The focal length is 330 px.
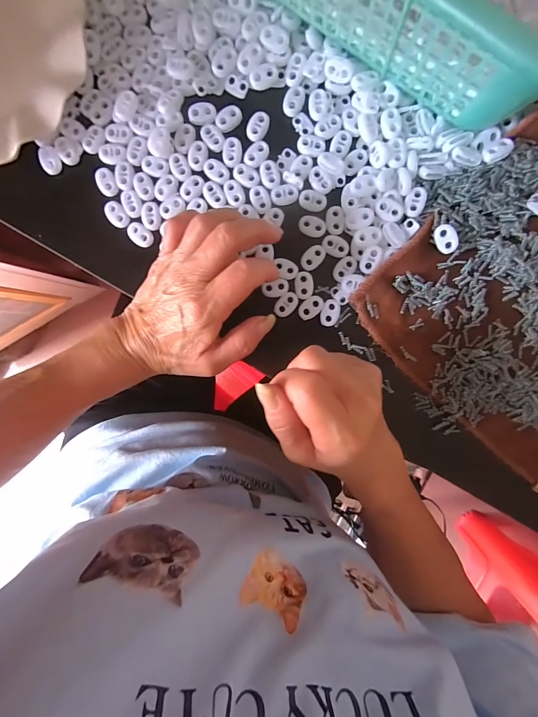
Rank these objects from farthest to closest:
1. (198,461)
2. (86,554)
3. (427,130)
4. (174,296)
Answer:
(198,461), (427,130), (174,296), (86,554)

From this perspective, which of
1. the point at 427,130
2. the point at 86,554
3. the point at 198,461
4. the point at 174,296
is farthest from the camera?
the point at 198,461

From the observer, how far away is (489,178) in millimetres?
259

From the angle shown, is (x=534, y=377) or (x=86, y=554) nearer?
(x=86, y=554)

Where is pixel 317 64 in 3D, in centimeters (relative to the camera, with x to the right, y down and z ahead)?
(3.8, -23.2, 25.9)

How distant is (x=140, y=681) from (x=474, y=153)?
38.3cm

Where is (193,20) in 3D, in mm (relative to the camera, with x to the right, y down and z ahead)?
(-60, -266, 257)

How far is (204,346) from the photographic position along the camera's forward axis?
0.239m

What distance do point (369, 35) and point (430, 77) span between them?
52 millimetres

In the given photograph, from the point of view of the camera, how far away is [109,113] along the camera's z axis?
0.891ft

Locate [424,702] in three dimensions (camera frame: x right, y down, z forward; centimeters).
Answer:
(8.1, 18.0, 17.1)

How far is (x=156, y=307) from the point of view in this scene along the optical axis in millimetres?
244

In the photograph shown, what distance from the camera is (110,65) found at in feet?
0.881

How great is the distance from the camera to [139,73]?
26.8cm

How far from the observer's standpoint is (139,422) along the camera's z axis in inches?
15.15

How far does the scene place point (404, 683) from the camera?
179mm

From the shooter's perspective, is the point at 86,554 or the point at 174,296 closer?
the point at 86,554

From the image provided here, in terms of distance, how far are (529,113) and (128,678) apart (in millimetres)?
425

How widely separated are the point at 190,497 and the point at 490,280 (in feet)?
0.999

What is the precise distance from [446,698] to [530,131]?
37.9 centimetres

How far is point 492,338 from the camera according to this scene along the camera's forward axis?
0.901 feet

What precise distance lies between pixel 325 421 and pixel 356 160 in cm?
21.8

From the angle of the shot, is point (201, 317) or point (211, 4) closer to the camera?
point (201, 317)
